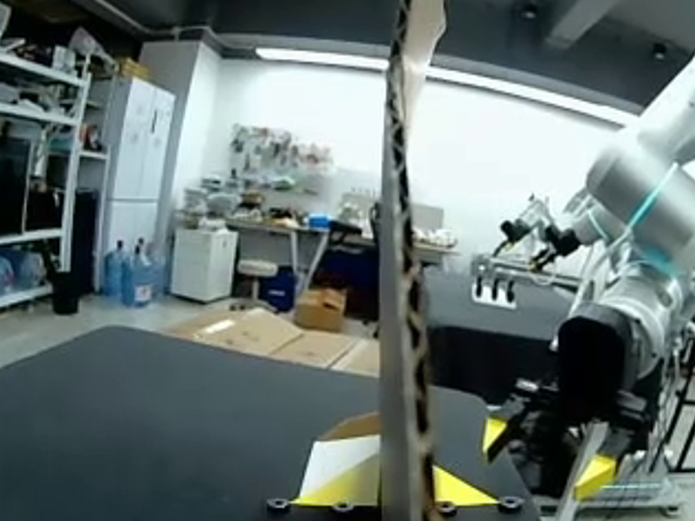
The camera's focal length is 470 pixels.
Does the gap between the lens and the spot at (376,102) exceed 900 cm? no
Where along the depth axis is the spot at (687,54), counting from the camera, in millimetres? 3699 mm
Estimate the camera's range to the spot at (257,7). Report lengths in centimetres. 451.1 cm
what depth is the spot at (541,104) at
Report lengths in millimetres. 4768 mm
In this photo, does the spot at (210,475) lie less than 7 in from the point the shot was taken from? no
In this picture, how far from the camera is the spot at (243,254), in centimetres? 466.3 cm
